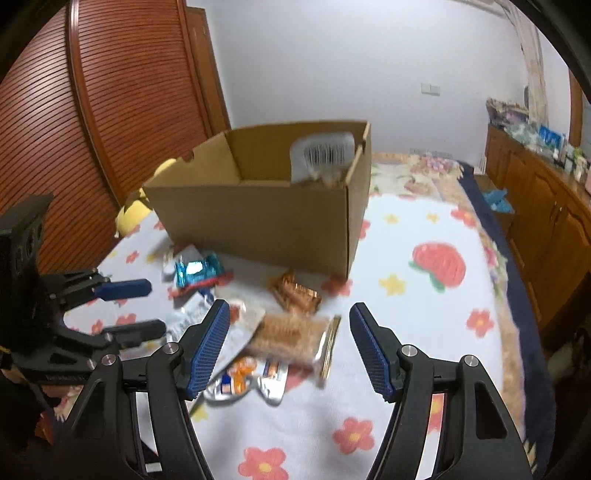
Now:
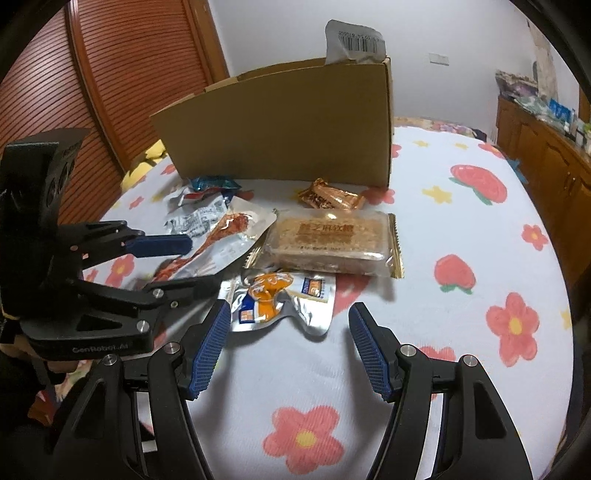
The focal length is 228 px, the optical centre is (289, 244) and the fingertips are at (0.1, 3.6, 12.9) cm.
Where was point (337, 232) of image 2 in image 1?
[288, 335]
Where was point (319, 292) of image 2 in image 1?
[275, 374]
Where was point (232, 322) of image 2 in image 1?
[216, 392]
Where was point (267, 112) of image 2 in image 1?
[244, 213]
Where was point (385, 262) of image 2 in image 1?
[320, 361]
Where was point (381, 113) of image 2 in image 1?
[340, 226]
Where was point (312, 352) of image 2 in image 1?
[270, 413]
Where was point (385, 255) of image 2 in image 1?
[320, 356]
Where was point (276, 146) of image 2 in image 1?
[253, 238]
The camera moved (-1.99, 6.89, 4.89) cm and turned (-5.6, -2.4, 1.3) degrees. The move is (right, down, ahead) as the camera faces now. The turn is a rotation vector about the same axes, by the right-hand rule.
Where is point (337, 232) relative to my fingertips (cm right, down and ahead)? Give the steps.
Match in image 1: (288, 335)
Lens distortion: too large to triangulate
Depth ≈ 13.6 cm
Right of the camera = (x - centre x) * depth / focal length = (337 - 289) * 13.6 / 228 = 2.9 cm
Down from the camera = (y - centre y) * depth / focal length = (232 - 244) * 13.6 / 228 = -0.7 cm
From the fingertips = (right, down, depth) - fingertips = (2.9, -0.7, 13.6) - (0.1, 3.6, 12.9) = (2.8, -4.3, 0.7) cm
Between the fingers? no
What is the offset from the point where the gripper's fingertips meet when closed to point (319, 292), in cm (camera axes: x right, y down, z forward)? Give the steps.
Match in image 1: (275, 374)
Lens distortion: too large to triangulate
Depth ≈ 13.2 cm
Right of the camera = (x - centre x) * depth / focal length = (319 - 289) * 13.2 / 228 = 1.7 cm
Down from the camera = (y - centre y) * depth / focal length = (292 - 244) * 13.2 / 228 = 2.8 cm
From the fingertips = (right, down, depth) - fingertips = (1.7, 2.8, 13.2) - (0.1, 3.6, 12.9) = (1.6, -0.8, 0.3) cm
Between the fingers? yes
